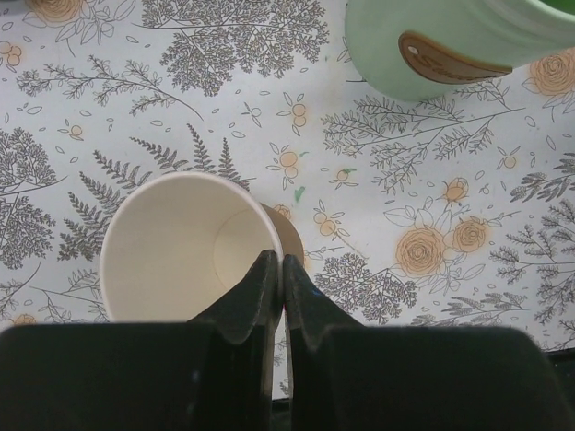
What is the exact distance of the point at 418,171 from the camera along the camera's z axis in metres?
0.28

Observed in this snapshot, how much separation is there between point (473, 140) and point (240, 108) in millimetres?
178

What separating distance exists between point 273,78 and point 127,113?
0.357ft

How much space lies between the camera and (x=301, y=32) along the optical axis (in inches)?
10.18

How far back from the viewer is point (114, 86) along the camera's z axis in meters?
0.26

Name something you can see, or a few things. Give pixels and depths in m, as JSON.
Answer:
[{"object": "cup", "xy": [180, 243], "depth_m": 0.204}]

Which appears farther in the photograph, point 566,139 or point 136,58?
point 566,139

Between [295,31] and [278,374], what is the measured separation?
26.7cm

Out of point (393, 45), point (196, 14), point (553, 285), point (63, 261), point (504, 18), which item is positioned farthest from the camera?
point (553, 285)

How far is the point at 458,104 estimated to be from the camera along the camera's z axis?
0.27 m

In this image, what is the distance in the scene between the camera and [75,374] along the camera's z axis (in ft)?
0.10

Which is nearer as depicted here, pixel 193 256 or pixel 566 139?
pixel 193 256

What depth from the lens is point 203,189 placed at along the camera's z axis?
6.64 inches

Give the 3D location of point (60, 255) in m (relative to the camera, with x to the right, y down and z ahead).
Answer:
(-0.175, 0.031, 0.273)

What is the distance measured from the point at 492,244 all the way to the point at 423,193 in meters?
0.07

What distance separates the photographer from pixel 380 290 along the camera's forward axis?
0.29m

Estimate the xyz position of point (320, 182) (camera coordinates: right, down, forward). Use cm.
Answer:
(2.5, -2.5, 27.6)

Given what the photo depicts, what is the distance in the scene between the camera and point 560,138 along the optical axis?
0.923ft
